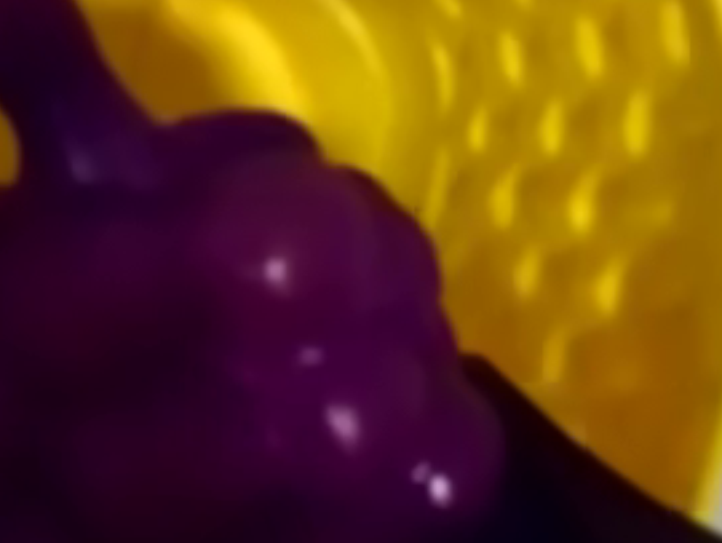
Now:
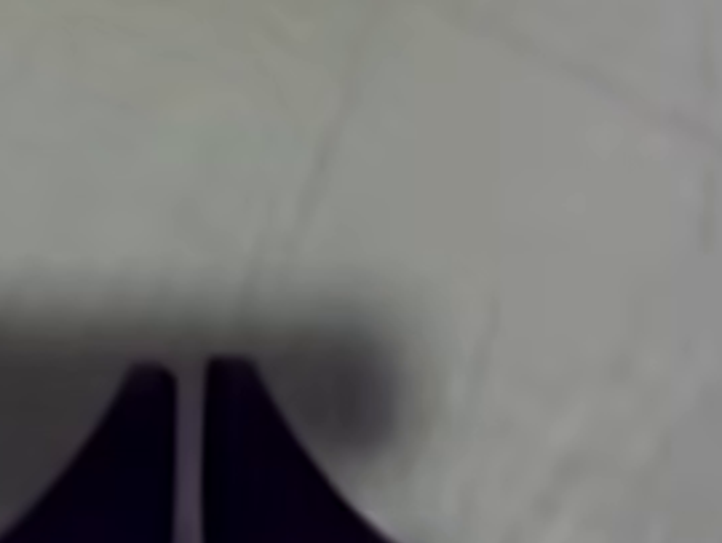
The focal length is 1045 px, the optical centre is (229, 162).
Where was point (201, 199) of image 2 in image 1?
out of view
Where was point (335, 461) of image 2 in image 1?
out of view
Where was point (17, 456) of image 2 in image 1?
out of view
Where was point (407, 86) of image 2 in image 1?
out of view
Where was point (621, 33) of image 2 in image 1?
out of view
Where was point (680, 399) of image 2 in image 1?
out of view
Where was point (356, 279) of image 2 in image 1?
out of view
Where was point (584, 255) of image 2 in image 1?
out of view
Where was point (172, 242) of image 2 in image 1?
out of view
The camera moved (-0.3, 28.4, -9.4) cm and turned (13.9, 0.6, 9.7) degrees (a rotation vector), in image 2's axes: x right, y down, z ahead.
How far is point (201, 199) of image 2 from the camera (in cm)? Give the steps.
Match in image 1: out of view, so can't triangulate
Estimated depth ~ 25.2 cm
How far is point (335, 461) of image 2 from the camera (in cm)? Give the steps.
Match in image 1: out of view, so can't triangulate
Estimated depth ~ 24.1 cm
